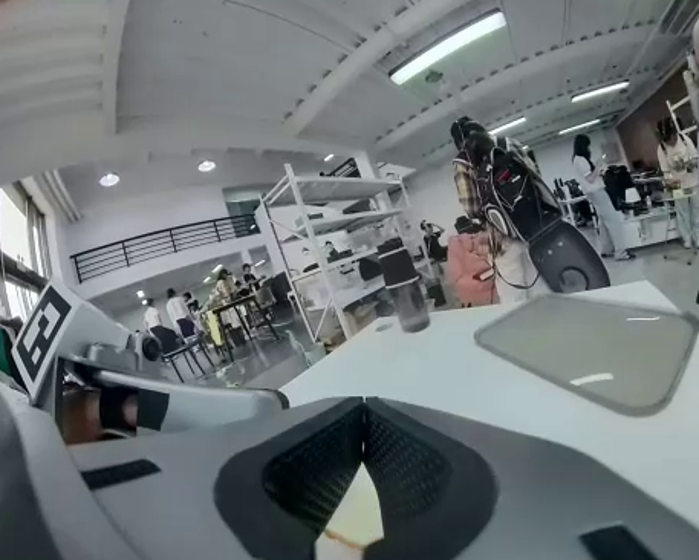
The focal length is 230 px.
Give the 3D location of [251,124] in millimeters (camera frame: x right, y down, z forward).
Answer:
(-1185, -1840, 2373)

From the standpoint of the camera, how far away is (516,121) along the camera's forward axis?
3.23 m

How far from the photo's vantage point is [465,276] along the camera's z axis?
2106 millimetres

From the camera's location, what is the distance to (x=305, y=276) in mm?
2302

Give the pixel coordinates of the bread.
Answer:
[355,507]

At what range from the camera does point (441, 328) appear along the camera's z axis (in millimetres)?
571

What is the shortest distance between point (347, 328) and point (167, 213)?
25.097 feet

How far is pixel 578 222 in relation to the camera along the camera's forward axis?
12.547ft

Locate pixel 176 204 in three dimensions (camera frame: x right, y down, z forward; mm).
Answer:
(-5711, -2482, 6547)

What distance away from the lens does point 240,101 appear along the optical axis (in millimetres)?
2005

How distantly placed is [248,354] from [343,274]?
185.6 centimetres

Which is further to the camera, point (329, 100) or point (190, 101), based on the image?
point (329, 100)

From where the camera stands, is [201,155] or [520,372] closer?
[520,372]

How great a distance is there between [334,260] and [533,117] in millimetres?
5387

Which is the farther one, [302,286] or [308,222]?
[302,286]

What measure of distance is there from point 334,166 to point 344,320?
261.41 inches

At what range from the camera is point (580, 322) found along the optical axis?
12.14 inches

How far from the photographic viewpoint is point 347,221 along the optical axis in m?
2.59
